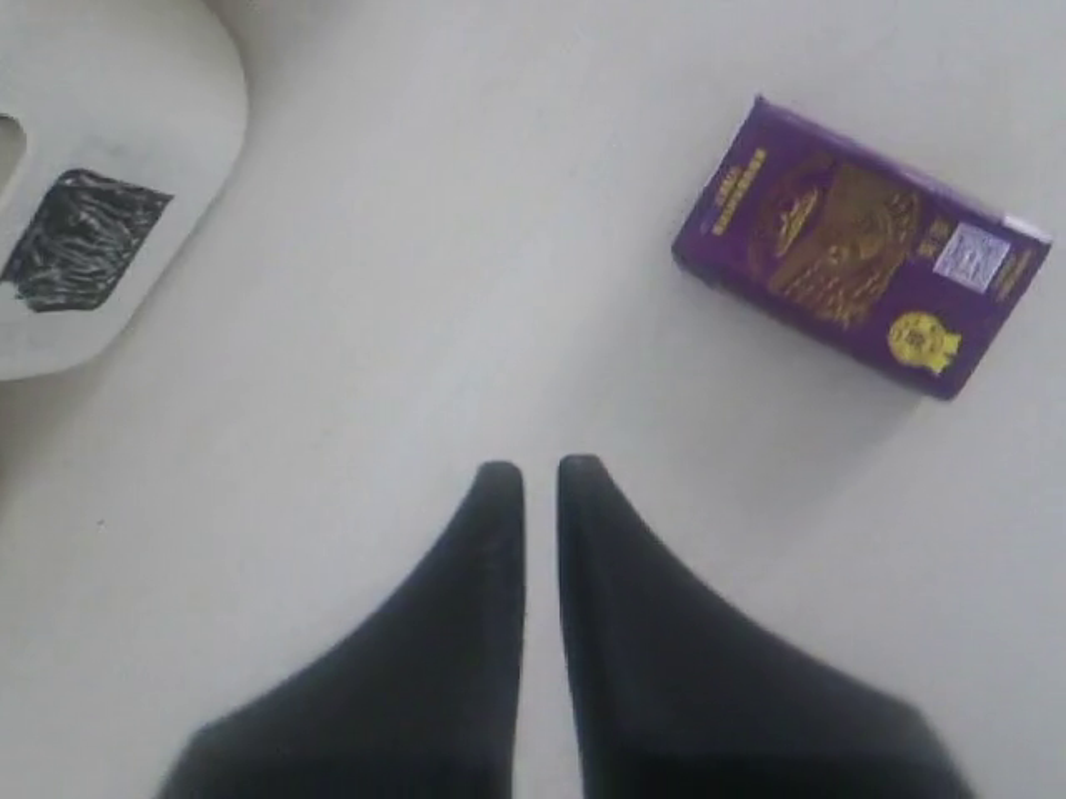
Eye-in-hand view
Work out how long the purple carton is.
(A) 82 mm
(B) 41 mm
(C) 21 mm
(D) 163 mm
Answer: A
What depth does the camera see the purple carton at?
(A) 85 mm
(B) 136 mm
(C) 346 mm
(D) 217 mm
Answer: D
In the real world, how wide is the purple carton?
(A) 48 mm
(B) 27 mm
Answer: A
